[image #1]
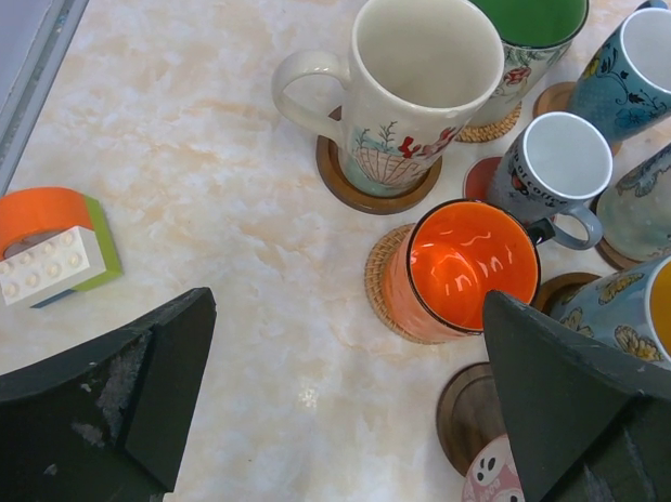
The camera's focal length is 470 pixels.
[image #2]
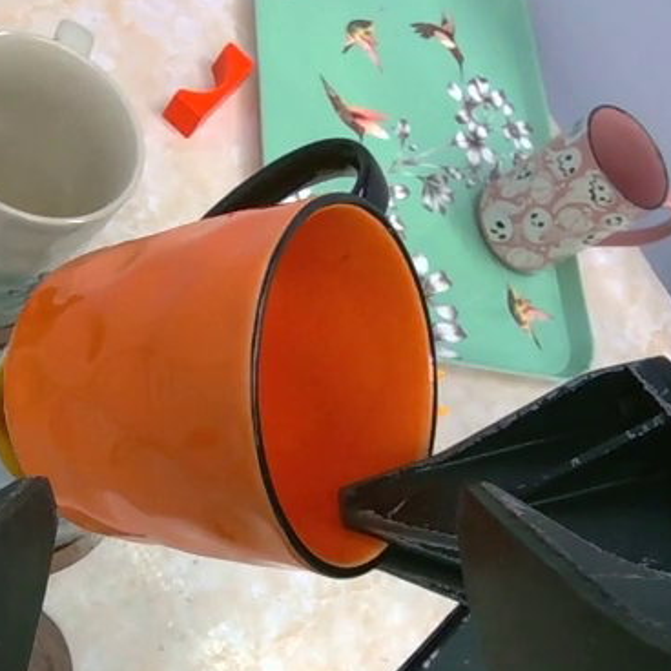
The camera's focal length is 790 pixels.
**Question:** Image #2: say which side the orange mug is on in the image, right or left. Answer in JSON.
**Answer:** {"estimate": "left"}

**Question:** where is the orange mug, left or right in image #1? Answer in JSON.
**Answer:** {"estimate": "right"}

